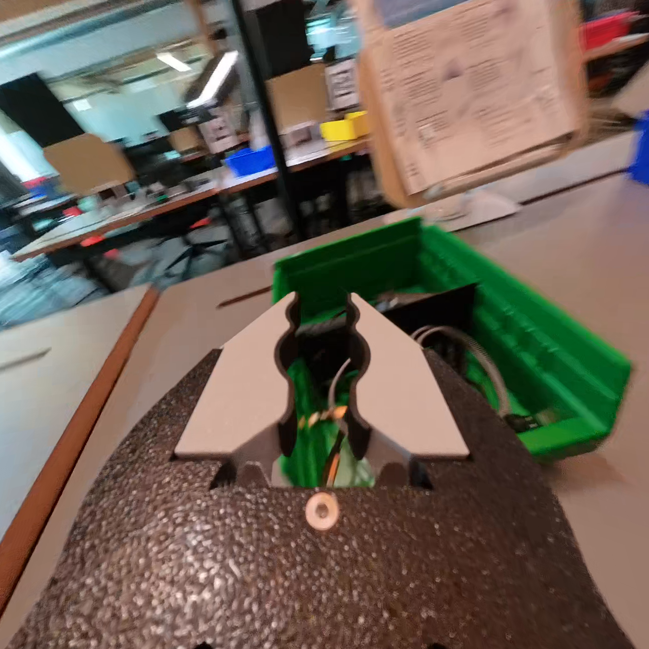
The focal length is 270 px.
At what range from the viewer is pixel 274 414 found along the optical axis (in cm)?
7.2

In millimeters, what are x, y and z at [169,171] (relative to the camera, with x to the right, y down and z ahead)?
(-1226, -1207, 2149)

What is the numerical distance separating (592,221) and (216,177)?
185.0 centimetres

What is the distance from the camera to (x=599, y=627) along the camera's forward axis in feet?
0.134

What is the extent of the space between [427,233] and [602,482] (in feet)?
0.955

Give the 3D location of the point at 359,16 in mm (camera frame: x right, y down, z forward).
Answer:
(49, -424, 375)

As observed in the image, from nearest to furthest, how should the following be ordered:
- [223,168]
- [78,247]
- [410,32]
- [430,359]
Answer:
[430,359] → [410,32] → [78,247] → [223,168]

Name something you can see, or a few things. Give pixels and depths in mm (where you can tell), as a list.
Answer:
- yellow-and-black twisted wire (321, 417)
- looped grey cable (467, 342)
- thin grey wire (339, 374)
- green bin (548, 354): 208 mm

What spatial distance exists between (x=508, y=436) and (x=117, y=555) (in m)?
0.084

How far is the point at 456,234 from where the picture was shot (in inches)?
20.14

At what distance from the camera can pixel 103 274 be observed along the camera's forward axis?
2.017 meters

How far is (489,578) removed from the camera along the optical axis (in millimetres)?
42

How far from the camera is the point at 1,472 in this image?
1.045 feet

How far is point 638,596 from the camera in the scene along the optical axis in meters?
0.158

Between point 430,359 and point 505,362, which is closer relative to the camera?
point 430,359

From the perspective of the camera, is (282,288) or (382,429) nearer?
(382,429)

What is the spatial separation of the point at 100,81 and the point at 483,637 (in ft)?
24.106

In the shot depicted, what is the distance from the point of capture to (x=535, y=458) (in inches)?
7.28
